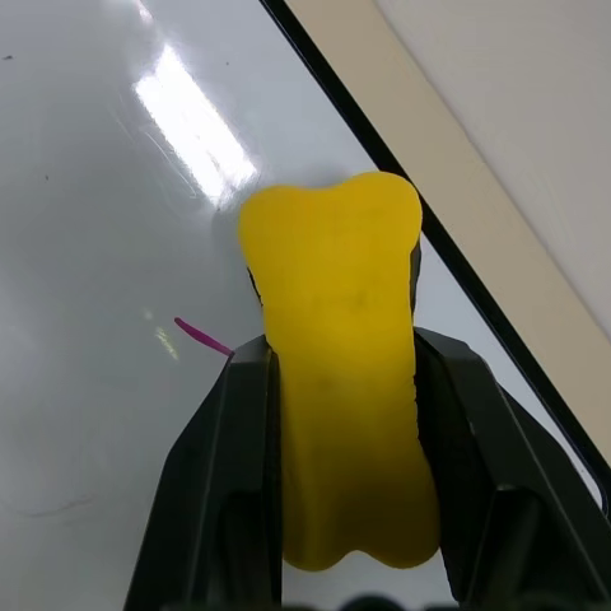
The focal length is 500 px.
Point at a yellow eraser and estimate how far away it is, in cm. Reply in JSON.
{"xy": [334, 253], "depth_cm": 9.1}
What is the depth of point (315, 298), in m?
0.088
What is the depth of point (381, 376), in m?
0.083
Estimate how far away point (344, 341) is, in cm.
8.5
